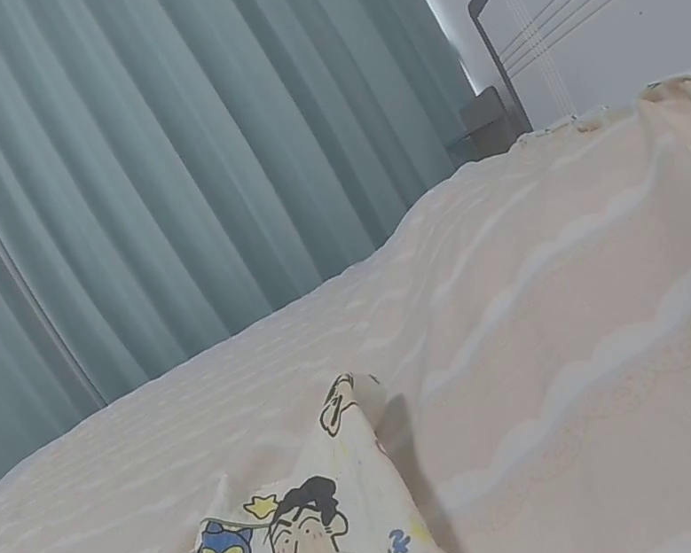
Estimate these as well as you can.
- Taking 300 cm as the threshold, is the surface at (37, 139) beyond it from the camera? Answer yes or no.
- No.
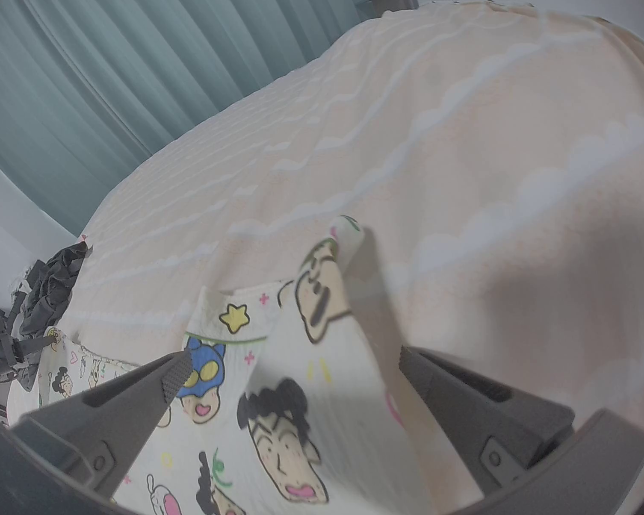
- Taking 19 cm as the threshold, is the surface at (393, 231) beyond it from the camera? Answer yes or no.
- No.
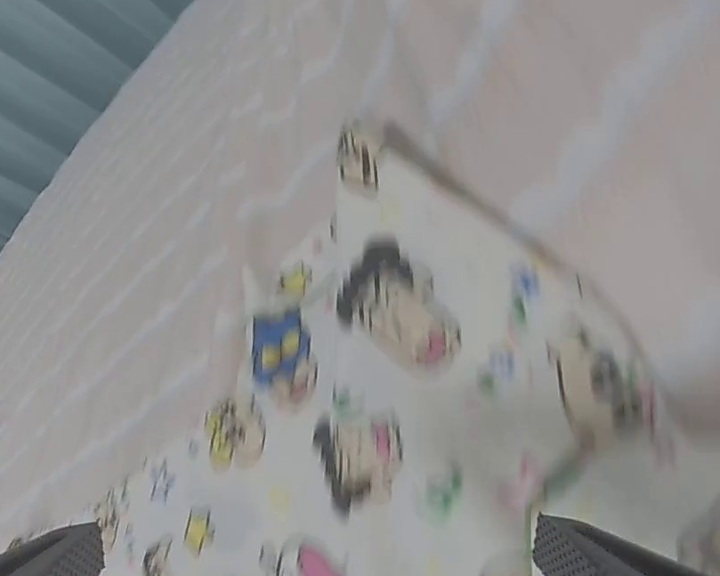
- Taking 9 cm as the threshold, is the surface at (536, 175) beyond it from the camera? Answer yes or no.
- Yes.
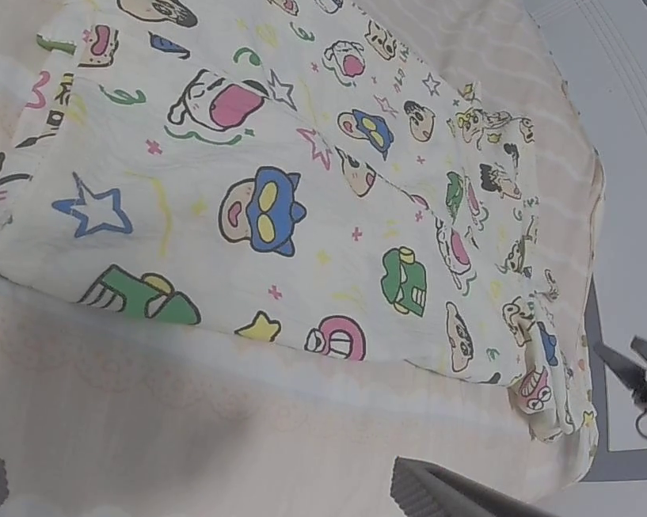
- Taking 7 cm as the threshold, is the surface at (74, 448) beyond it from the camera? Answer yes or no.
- Yes.
